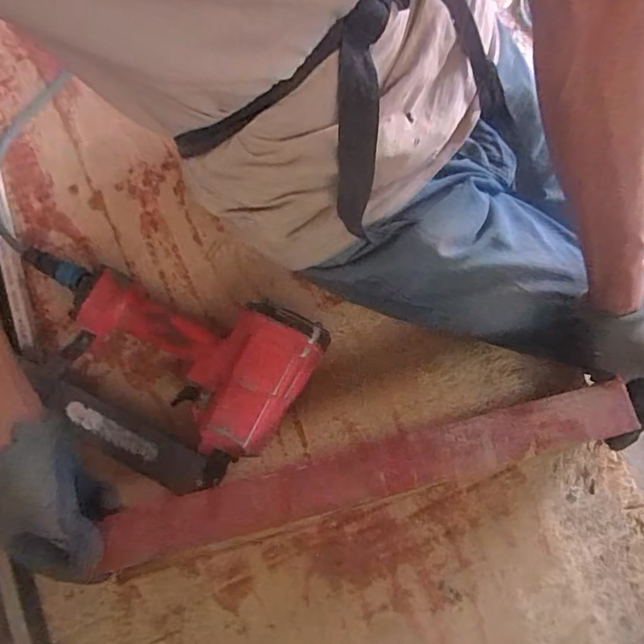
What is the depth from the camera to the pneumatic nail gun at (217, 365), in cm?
50.3
